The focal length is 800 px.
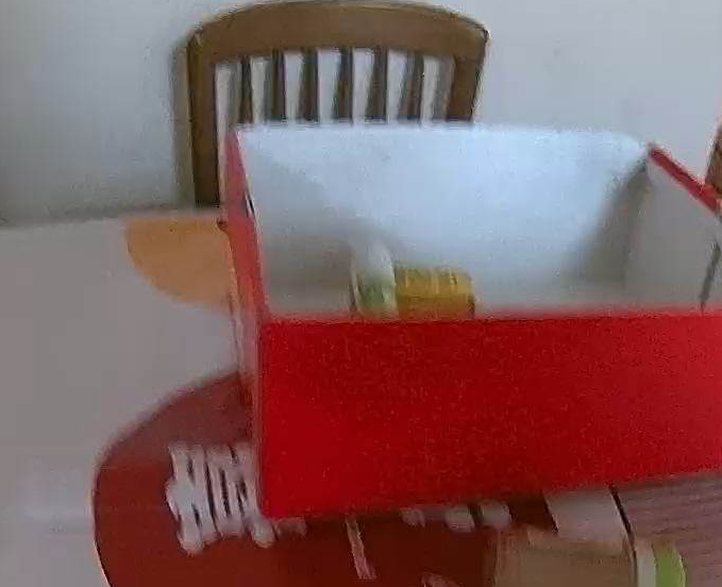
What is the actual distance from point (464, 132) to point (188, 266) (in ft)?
0.65

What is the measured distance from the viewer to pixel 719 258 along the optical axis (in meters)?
0.43

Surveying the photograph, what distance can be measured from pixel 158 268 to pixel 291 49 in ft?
2.28

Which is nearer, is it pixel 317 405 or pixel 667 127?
pixel 317 405

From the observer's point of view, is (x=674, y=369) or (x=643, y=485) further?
(x=643, y=485)

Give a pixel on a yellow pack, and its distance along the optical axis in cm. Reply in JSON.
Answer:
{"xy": [435, 289], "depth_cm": 45.9}

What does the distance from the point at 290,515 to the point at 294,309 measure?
173mm

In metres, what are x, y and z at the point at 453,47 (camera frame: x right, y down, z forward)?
(0.134, -0.373, 1.153)

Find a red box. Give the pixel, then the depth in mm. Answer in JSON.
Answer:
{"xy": [515, 399], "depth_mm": 318}

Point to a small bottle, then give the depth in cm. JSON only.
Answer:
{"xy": [373, 277], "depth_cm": 43.6}

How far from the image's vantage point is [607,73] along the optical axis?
128.1 centimetres

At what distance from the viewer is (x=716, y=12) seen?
4.084 ft

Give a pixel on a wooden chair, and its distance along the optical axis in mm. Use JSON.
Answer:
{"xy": [339, 64], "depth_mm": 1184}

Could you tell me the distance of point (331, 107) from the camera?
48.24 inches

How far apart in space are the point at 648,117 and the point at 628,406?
45.23 inches

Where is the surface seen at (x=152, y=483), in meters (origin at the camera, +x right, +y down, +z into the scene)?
(-0.097, 0.086, 0.353)

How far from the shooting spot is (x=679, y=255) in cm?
47.5

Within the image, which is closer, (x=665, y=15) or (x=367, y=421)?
(x=367, y=421)

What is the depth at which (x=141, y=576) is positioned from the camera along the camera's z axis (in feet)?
1.03

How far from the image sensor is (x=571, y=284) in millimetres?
541

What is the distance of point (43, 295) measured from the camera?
0.48 meters
